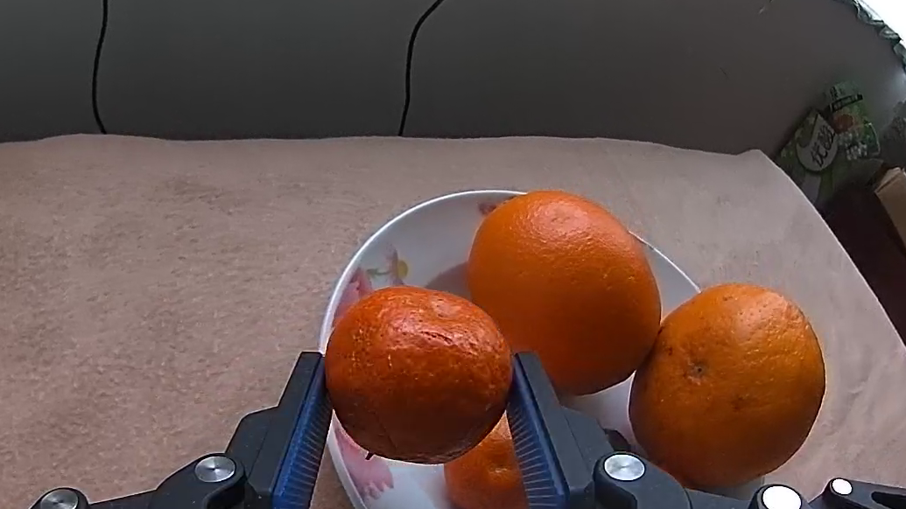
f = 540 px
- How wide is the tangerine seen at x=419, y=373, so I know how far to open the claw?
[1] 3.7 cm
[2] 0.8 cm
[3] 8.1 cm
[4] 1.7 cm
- [1]
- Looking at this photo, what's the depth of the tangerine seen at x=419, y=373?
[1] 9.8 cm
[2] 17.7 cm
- [1]
